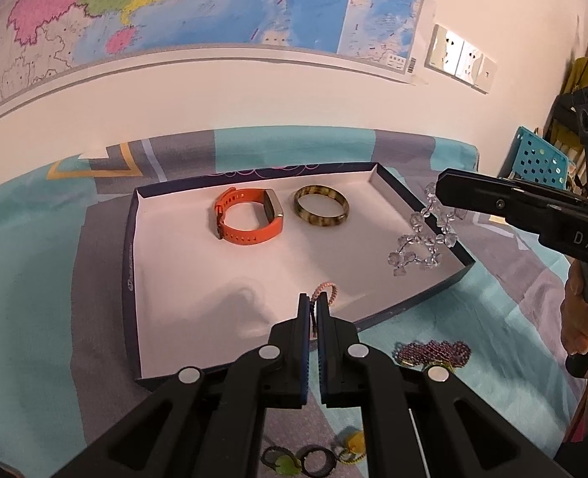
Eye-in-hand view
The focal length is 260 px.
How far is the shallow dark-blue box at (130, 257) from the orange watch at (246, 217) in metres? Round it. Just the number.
0.12

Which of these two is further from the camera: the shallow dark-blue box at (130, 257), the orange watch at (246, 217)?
orange watch

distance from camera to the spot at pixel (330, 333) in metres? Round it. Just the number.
0.09

